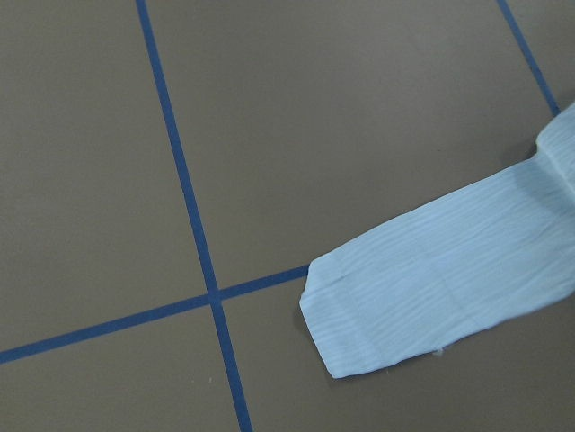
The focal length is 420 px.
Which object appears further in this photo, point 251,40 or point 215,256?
point 251,40

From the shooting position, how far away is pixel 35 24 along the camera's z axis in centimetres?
44.0

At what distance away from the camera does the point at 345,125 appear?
1.414 feet

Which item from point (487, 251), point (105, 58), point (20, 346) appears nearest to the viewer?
point (20, 346)

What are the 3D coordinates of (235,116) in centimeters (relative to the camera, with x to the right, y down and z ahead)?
(-5.3, -10.4, 42.7)

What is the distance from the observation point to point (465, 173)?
1.396 feet

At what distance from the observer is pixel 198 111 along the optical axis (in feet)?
1.397

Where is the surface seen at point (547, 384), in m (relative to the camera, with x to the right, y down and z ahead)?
(0.237, 0.151, 0.379)

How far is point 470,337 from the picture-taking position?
386 mm

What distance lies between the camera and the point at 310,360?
1.225 ft

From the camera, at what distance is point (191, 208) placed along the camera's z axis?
40.1 centimetres

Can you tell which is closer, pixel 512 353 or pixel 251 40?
pixel 512 353

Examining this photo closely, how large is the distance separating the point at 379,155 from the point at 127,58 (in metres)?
0.281

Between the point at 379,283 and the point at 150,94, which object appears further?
the point at 150,94

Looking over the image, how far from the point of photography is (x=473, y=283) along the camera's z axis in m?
0.395

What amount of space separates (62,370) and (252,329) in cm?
16.6

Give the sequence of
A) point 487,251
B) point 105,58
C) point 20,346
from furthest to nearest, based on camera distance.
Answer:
point 105,58 → point 487,251 → point 20,346

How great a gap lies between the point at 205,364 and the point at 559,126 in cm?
43.1

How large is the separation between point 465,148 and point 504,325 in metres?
0.179

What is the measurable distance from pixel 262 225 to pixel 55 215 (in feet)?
0.639

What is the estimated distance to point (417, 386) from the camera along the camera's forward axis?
1.223 ft

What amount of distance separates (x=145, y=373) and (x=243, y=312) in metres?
0.098

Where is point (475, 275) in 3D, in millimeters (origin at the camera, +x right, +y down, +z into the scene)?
(178, 54, 397)
